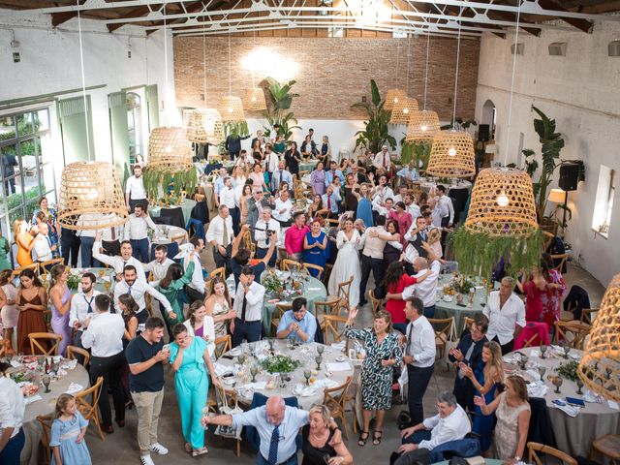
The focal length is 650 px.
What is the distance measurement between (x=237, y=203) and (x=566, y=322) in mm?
6250

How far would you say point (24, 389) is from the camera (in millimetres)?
5863

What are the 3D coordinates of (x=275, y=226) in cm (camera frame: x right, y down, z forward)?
(-49, -9, 937)

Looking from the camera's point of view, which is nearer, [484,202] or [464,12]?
[484,202]

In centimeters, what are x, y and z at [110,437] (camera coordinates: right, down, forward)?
(-196, 202, 641)

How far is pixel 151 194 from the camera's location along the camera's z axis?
720cm

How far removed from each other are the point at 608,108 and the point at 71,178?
9.00m

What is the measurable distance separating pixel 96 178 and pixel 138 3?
599cm

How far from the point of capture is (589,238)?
1157 cm

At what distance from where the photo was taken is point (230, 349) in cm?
695

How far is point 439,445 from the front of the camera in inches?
202

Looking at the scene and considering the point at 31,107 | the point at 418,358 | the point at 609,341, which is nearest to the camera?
the point at 609,341

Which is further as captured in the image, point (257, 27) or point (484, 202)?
point (257, 27)

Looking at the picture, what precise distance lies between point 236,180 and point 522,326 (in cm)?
680

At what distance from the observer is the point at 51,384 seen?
6078 millimetres

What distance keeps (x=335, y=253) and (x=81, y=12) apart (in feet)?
21.4

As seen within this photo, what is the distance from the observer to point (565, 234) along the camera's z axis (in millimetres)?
12797

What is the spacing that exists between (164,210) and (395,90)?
8.91 m

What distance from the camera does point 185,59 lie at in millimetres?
20812

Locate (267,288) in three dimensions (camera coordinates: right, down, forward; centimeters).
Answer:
(-53, 70, 814)

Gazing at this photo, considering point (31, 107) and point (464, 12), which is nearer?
point (31, 107)

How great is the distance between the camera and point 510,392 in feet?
17.4

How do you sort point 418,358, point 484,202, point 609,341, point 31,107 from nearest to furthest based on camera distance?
point 609,341, point 484,202, point 418,358, point 31,107
